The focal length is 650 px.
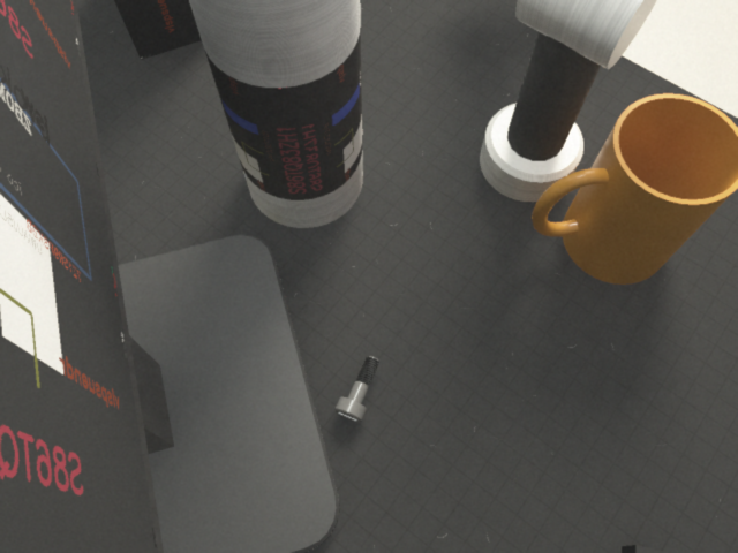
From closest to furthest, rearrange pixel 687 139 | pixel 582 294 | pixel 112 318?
pixel 112 318 → pixel 687 139 → pixel 582 294

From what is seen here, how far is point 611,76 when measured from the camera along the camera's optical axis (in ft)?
1.782

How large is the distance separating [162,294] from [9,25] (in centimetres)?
20.9

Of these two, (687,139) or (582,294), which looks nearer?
(687,139)

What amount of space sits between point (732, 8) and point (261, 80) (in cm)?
176.3

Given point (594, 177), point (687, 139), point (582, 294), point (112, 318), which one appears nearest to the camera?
point (112, 318)

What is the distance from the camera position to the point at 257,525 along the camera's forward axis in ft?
1.285

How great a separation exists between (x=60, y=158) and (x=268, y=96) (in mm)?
109

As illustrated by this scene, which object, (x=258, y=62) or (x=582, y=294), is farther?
(x=582, y=294)

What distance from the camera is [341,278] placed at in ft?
1.538

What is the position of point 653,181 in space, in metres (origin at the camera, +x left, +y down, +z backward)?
(-0.202, -0.068, -0.466)

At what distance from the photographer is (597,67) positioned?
389 millimetres

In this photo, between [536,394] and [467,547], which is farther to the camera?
[536,394]

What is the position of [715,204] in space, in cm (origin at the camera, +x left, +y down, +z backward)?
(-19.6, -4.1, -37.1)

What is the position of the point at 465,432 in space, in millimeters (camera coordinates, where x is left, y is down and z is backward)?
(-62, 101, -424)

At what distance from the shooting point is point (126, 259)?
475 mm

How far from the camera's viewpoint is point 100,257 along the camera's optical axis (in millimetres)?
325

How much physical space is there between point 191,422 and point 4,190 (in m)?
0.226

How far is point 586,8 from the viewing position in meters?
0.338

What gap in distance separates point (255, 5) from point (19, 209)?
0.136 m

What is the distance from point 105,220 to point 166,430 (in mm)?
135

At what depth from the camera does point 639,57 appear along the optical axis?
1.613 meters

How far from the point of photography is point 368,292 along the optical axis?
1.523 feet
